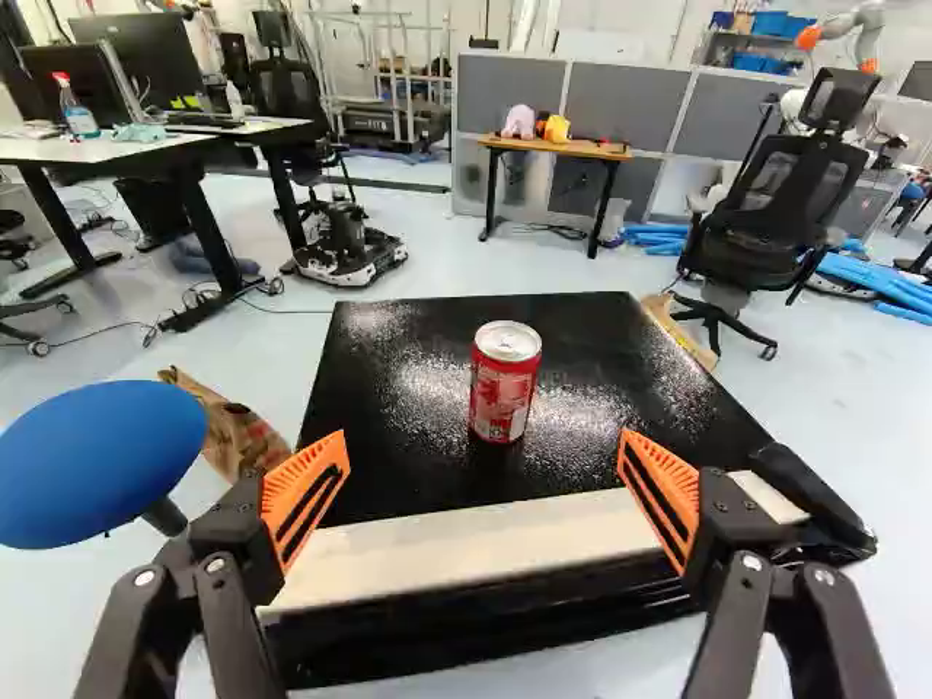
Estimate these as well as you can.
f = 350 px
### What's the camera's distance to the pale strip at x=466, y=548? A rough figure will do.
10 inches

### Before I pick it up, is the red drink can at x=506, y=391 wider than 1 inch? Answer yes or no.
Yes

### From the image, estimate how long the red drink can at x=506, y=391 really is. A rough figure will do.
5 inches

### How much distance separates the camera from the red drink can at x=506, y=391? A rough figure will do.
11 inches

